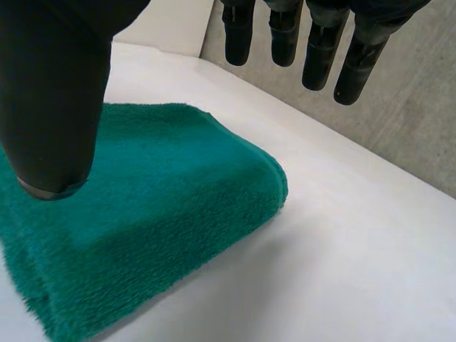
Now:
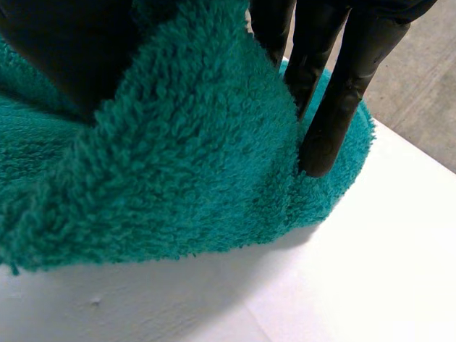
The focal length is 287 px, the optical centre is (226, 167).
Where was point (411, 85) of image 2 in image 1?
[381, 110]
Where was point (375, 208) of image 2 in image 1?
[340, 250]
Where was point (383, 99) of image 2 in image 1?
[359, 124]
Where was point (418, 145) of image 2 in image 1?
[395, 162]
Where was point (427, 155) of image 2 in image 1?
[403, 172]
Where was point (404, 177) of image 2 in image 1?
[373, 208]
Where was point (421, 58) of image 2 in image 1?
[385, 87]
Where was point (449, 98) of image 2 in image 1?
[415, 120]
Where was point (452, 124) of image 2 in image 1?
[420, 142]
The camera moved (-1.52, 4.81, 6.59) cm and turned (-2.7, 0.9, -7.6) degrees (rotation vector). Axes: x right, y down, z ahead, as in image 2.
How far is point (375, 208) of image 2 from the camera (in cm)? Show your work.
Same point in image 1: (340, 250)
Lens distortion: small
Corrected for the turn = (340, 250) rotated by (2.7, -0.9, 7.6) degrees = (323, 249)
Disparity in x = 323 - 375 = -52 px
Pixels from centre = 323 - 226 = 97 px
Depth = (focal length × move right - pixels from centre × move ahead) / disparity = (287 × (-1.52) - 97 × 6.59) / (-52) = (-436.24 - 639.23) / (-52) = -1075.47 / (-52) = 20.7 cm
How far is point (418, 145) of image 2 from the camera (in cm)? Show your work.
Same point in image 1: (395, 162)
Lens distortion: small
Corrected for the turn = (395, 162) rotated by (2.7, -0.9, 7.6) degrees = (389, 171)
Disparity in x = 389 - 418 = -29 px
Pixels from centre = 389 - 226 = 163 px
Depth = (focal length × move right - pixels from centre × move ahead) / disparity = (287 × (-1.52) - 163 × 6.59) / (-29) = (-436.24 - 1074.17) / (-29) = -1510.41 / (-29) = 52.1 cm
